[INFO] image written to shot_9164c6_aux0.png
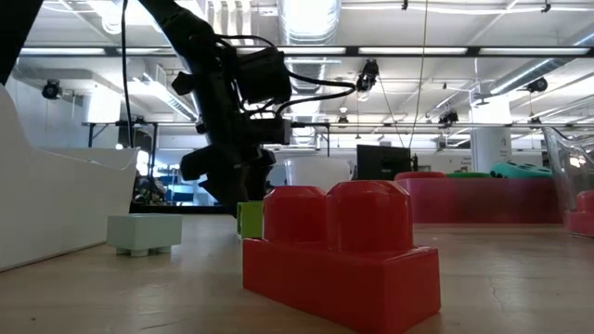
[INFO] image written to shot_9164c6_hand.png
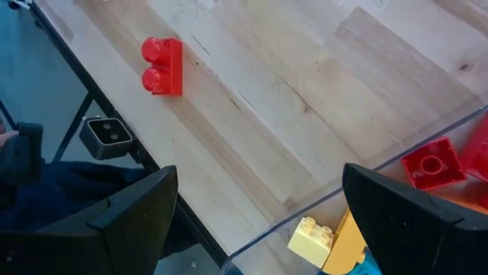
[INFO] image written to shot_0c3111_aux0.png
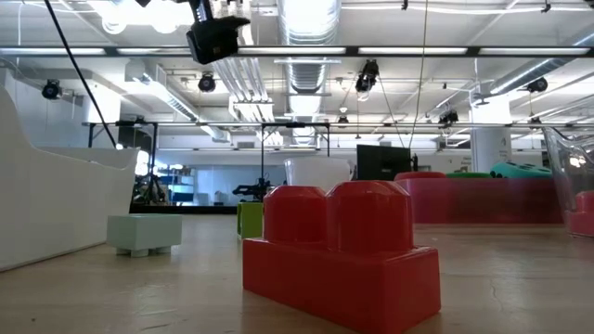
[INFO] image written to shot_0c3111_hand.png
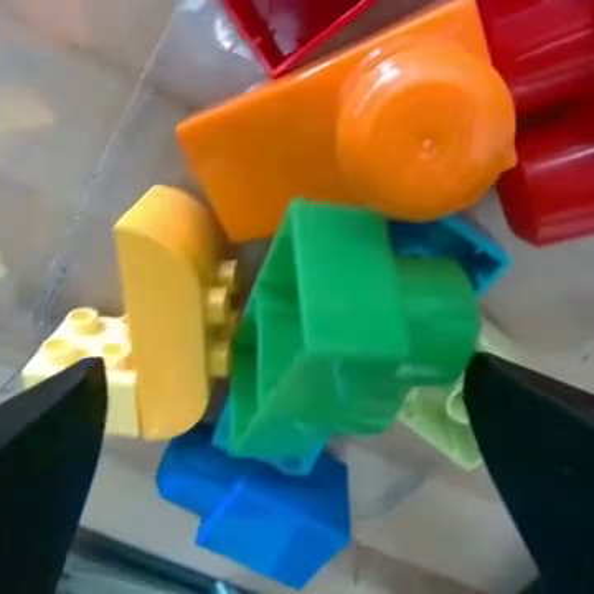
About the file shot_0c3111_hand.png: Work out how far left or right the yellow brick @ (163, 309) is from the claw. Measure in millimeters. Left by 31 millimeters.
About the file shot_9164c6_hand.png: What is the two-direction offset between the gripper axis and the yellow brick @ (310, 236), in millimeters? Right by 47 millimeters, then down by 99 millimeters.
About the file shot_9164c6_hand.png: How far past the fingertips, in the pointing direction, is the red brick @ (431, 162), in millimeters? 65 millimeters.
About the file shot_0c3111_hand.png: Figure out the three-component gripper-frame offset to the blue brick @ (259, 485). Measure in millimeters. Left by 8 millimeters, then down by 52 millimeters, then forward by 33 millimeters.
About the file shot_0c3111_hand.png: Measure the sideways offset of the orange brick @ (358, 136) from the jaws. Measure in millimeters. Right by 6 millimeters.
